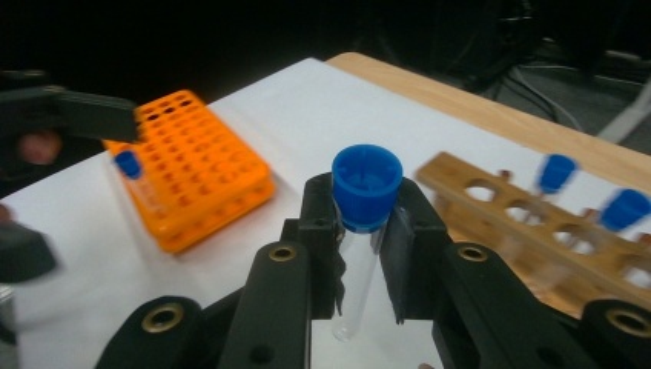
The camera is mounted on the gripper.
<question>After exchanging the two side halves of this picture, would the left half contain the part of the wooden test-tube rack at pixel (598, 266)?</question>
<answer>yes</answer>
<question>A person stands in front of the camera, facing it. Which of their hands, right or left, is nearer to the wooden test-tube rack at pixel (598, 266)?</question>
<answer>left</answer>
